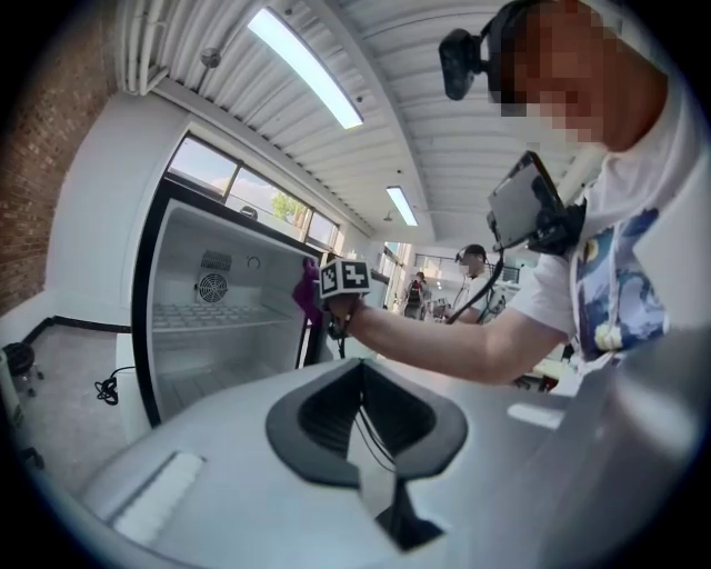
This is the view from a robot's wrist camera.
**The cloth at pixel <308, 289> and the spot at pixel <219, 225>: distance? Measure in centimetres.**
24.6 cm

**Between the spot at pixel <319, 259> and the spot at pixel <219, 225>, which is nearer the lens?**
the spot at pixel <219, 225>

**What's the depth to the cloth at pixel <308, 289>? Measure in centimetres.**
40.9 cm

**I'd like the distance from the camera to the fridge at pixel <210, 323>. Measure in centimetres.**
25.4 cm

